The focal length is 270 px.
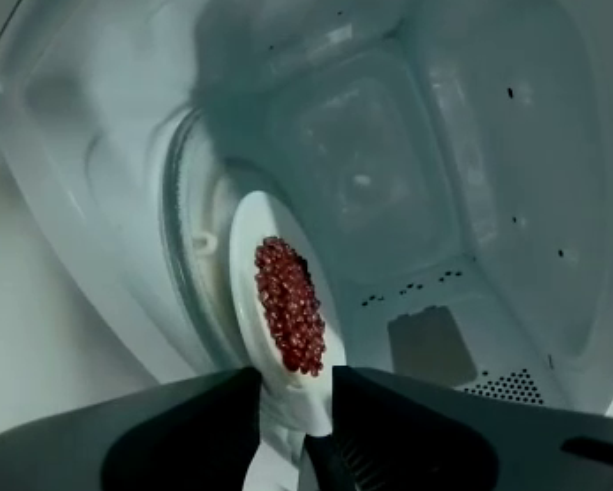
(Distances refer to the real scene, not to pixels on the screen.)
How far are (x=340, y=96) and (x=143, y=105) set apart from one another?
0.706 feet

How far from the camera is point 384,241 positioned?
32.7 centimetres

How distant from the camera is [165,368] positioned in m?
0.10

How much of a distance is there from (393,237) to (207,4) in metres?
0.29

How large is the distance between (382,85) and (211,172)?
216mm

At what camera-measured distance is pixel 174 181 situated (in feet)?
0.37

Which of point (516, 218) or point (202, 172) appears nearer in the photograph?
point (202, 172)

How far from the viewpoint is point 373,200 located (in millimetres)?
308

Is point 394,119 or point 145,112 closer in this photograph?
point 145,112

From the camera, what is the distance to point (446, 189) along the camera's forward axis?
0.953ft

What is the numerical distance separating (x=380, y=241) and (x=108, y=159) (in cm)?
29.6

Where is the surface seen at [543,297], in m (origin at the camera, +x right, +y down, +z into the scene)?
(0.193, 0.044, 0.176)

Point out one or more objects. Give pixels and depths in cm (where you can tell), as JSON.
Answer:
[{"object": "cavity walls", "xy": [476, 138], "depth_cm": 21.1}, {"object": "white plate", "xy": [255, 223]}]

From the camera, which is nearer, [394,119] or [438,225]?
[394,119]

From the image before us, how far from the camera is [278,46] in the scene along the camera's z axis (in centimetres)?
19.7

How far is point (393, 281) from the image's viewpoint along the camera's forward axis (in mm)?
345

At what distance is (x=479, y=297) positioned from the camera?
0.853 ft

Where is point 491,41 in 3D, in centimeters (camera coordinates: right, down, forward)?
(11.7, -12.6, 12.2)
